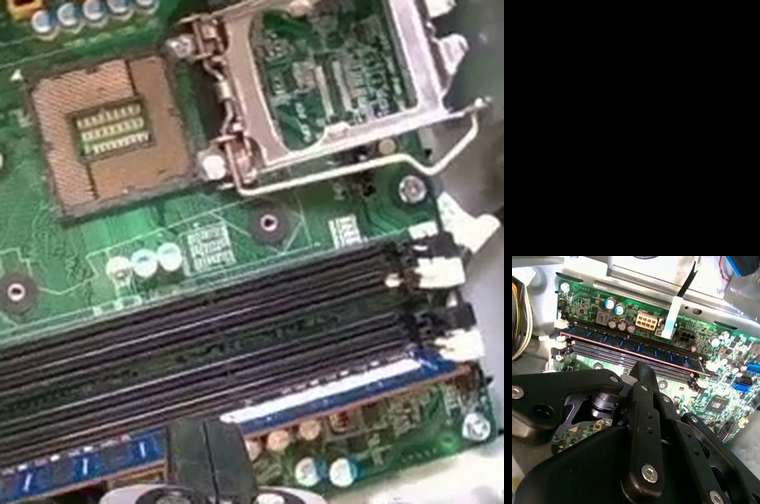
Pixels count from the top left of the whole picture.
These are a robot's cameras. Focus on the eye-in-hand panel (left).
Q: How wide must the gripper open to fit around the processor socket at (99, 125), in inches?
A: 1.5 in.
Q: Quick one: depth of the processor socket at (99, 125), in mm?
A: 223 mm.
